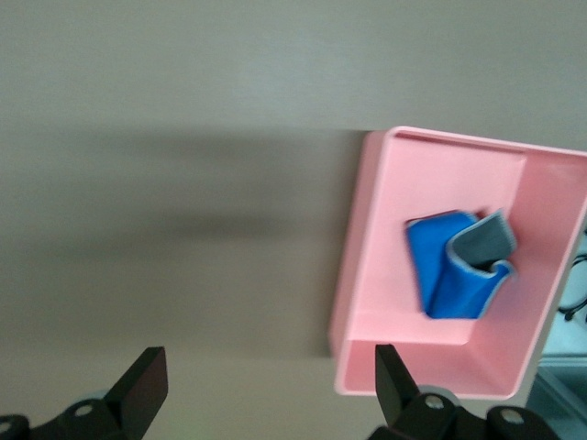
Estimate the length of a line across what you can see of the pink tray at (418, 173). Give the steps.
True span: about 25.4 cm
Edge pixels: (344, 256), (557, 286)
Apparent span = sqrt((557 - 344)^2 + (286 - 256)^2) = 215 px
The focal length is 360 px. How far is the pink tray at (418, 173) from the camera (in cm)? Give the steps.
Distance = focal length * true span / apparent span = 360 * 25.4 / 215 = 42.5 cm
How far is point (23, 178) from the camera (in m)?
0.415
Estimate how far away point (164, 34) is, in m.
0.383
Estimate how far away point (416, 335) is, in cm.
53.5
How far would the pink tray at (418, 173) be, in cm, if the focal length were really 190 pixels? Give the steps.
Distance = focal length * true span / apparent span = 190 * 25.4 / 215 = 22.4 cm
